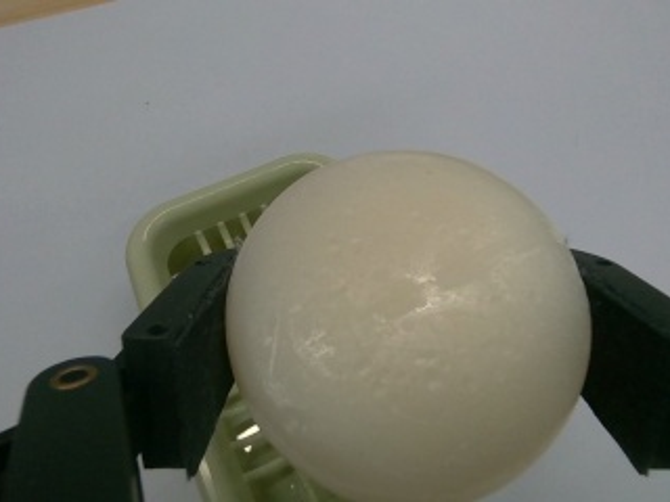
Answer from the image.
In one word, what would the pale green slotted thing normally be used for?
Holding
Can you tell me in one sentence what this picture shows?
A dark gripper holds a smooth, rounded, cream-white object above a pale green slotted tray on a plain light surface.
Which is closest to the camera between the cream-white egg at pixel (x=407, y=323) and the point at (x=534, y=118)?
The cream-white egg at pixel (x=407, y=323)
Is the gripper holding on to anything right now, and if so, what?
Yes, it is holding a smooth, cream-white, rounded object that looks like an egg or a ball.
